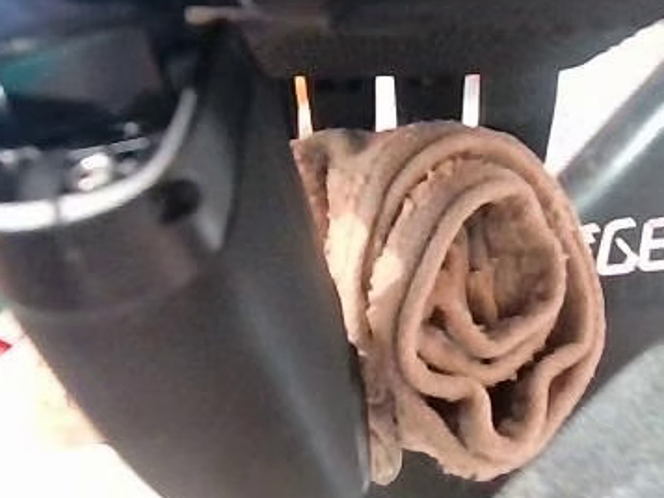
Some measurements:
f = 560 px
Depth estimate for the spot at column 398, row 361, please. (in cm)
Approx. 8.5 centimetres
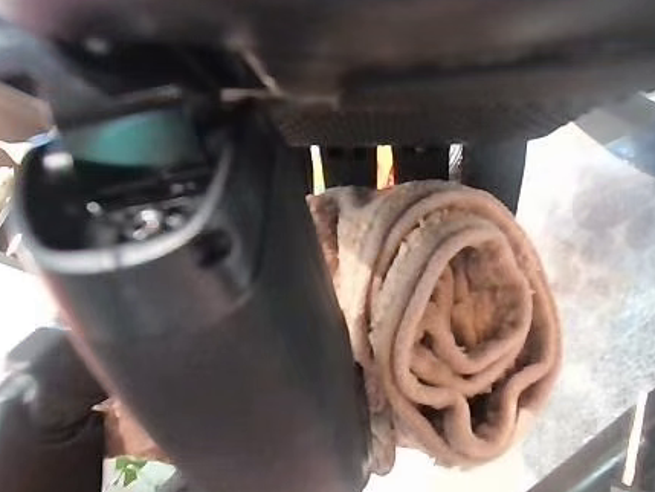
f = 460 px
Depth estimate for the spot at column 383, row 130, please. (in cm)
Approx. 7.1 centimetres
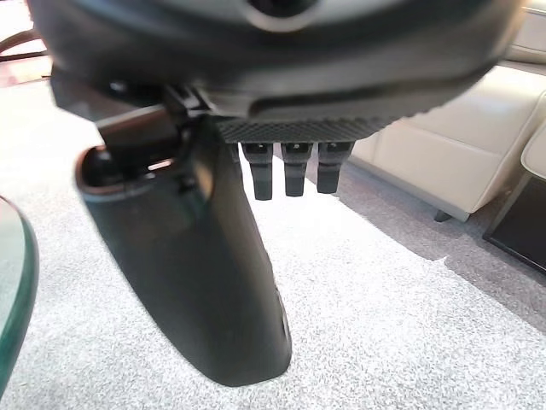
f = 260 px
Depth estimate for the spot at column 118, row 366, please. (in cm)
Approx. 45.4 centimetres
